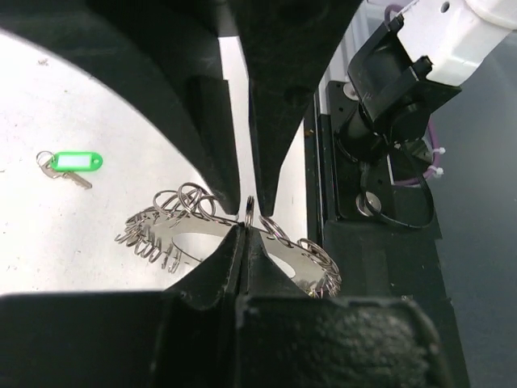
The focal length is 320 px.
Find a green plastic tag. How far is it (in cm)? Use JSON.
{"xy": [67, 161], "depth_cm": 32.3}
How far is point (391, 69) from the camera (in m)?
0.262
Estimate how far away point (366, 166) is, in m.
0.371
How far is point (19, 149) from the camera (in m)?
0.322
